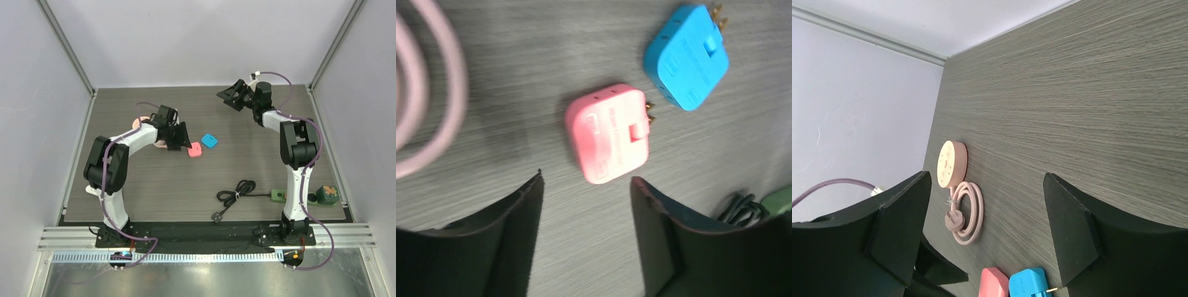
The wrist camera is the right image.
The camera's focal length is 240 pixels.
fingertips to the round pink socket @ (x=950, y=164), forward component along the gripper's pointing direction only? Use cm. About 20.5 cm, forward only.
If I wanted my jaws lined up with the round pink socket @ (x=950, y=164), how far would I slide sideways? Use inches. My estimate is 3.2 in to the left.
